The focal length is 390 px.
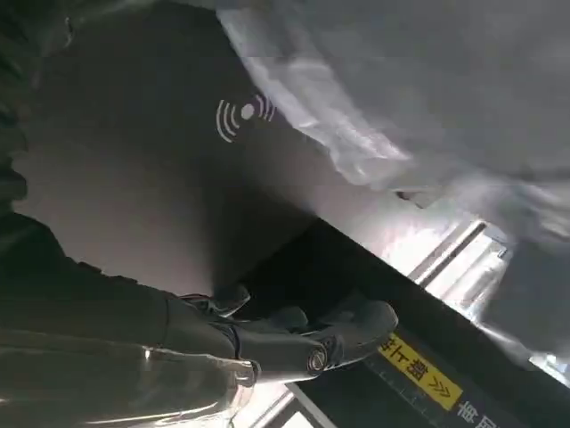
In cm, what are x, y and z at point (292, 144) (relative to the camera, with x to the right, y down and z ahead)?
(0.7, -5.8, 32.3)

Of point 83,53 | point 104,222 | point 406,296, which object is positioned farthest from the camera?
point 406,296

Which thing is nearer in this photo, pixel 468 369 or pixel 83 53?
pixel 83 53

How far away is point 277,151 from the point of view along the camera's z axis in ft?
1.03

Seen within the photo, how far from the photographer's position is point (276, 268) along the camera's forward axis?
369 mm

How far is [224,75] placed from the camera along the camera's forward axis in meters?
0.24

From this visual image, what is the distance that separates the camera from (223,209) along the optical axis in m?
0.31

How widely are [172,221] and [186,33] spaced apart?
12.7 cm

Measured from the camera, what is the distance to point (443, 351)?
0.29 meters

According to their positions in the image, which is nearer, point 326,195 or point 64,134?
point 64,134

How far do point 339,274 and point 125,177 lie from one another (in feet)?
0.67

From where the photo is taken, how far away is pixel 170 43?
0.21 metres

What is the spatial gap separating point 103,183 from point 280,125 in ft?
0.45

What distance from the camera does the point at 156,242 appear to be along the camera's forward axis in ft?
0.91

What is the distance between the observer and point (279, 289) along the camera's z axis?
35.2 cm

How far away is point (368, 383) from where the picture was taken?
0.28m

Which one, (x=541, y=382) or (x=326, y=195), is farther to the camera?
(x=326, y=195)

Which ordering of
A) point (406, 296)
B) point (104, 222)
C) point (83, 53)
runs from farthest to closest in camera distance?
point (406, 296) > point (104, 222) > point (83, 53)

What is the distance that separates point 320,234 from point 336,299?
7.5cm

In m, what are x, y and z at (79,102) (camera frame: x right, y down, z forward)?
(-0.102, -0.055, 0.192)

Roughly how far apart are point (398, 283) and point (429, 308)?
0.03 metres

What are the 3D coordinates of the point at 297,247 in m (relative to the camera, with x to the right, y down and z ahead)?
(0.013, 0.033, 0.383)

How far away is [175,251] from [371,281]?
17.0cm
